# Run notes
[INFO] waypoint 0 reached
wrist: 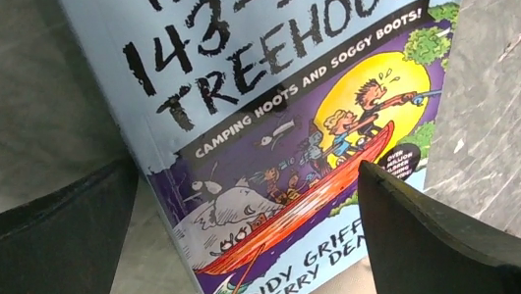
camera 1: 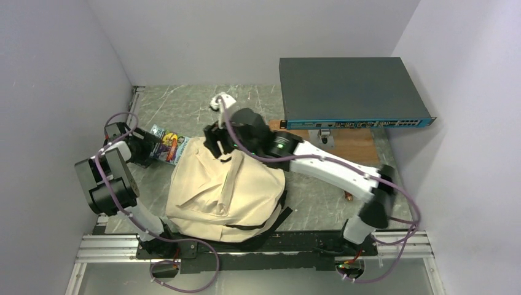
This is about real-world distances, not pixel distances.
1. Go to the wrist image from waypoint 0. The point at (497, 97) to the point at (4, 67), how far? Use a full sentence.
A string stretched from the point at (497, 97) to the point at (4, 67) would measure 12.0 in.
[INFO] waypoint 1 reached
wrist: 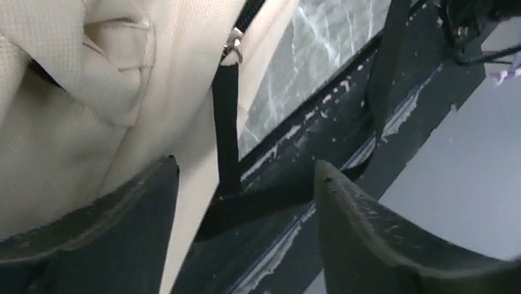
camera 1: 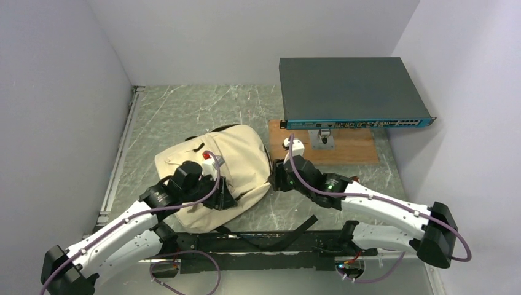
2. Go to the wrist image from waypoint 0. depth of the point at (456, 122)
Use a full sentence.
Along the camera's viewing axis, the point at (456, 122) is 11.3 in out.
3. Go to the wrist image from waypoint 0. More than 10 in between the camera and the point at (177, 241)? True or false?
False.
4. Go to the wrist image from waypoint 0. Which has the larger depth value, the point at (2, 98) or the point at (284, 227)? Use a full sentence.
Ranking the point at (2, 98) and the point at (284, 227) by depth, the farther comes out as the point at (284, 227).
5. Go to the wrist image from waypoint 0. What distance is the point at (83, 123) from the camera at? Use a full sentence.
In camera coordinates, the point at (83, 123) has a depth of 5.3 in.
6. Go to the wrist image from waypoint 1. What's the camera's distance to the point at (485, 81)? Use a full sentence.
The distance from the camera to the point at (485, 81) is 18.0 in.
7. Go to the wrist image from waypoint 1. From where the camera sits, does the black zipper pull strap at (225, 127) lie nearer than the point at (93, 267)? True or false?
False.
